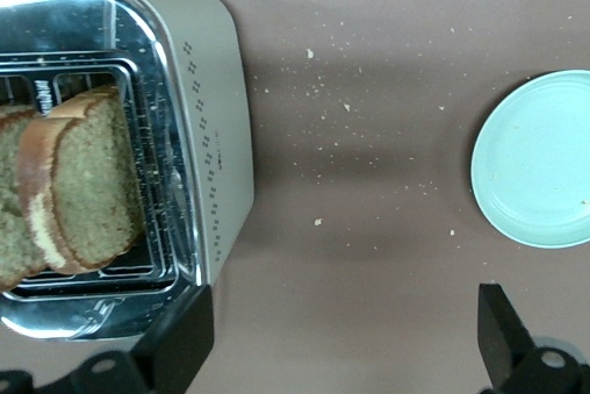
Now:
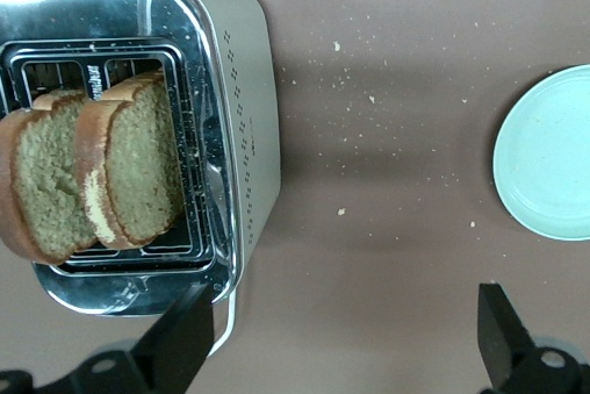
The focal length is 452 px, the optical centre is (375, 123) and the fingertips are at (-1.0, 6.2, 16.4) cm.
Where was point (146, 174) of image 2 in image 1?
[102, 194]
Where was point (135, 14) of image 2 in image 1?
[85, 26]
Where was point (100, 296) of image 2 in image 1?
[57, 321]
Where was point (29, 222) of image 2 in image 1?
out of view
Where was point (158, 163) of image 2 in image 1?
[116, 181]
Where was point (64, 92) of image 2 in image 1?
[12, 108]
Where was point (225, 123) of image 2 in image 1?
[186, 139]
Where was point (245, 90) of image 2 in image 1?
[210, 102]
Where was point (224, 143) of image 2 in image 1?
[185, 160]
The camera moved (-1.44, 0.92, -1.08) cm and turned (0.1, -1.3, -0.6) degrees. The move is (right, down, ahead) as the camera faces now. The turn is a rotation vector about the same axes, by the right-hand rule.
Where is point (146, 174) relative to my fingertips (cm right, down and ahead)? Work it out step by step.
Same point in image 1: (102, 194)
Lens distortion: small
Corrected for the turn = (102, 194) rotated by (-0.1, 1.3, 0.6) degrees = (115, 191)
Disparity in x = 115 - 146 = -31 px
Pixels from centre = 115 - 375 = -260 px
Depth = (focal length × move right - pixels from centre × move ahead) / disparity = (452 × (-1.44) - (-260) × (-1.08)) / (-31) = (-650.88 - 280.8) / (-31) = -931.68 / (-31) = 30.1 cm
Right of the camera ≈ -15.4 cm
Down from the camera ≈ 3.4 cm
From the fingertips = (right, down, depth) - fingertips = (-15.4, 3.4, 30.1) - (-1.0, 6.2, 16.4) = (-14.4, -2.8, 13.7) cm
Between the fingers? no
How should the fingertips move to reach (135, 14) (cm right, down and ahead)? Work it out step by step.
Same point in image 1: (85, 26)
Lens distortion: small
Corrected for the turn = (85, 26) rotated by (-0.1, 1.3, 0.6) degrees = (100, 25)
Disparity in x = 100 - 135 = -35 px
Pixels from centre = 100 - 375 = -275 px
Depth = (focal length × move right - pixels from centre × move ahead) / disparity = (452 × (-1.44) - (-275) × (-1.08)) / (-35) = (-650.88 - 297) / (-35) = -947.88 / (-35) = 27.1 cm
Right of the camera ≈ -14.6 cm
Down from the camera ≈ -6.6 cm
From the fingertips = (right, down, depth) - fingertips = (-14.6, -6.6, 27.1) - (-1.0, 6.2, 16.4) = (-13.6, -12.8, 10.7) cm
Between the fingers? no
